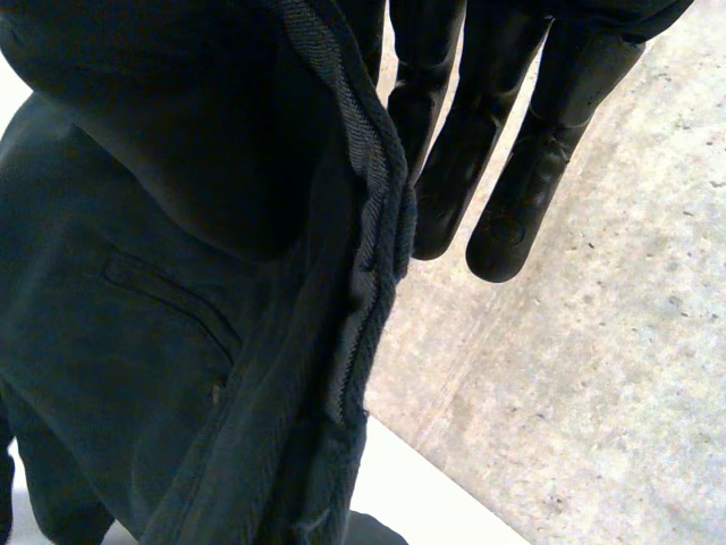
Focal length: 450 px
what is distance of point (x=528, y=426) to the camera
~67.0cm

From this vantage point, how far off is point (x=702, y=232)?
~59.3cm

Let me know the depth of point (x=695, y=202).
~60.1cm

Range to point (x=483, y=528)?
~62.1cm

What's the 3D distance point (x=651, y=308) to point (x=565, y=384)?
~15.8cm

how far away is point (x=651, y=308) from the camera in this shot
~61.0cm

Give me the depth of point (x=565, y=384).
~65.2cm

Find the depth of point (x=598, y=232).
~65.6cm

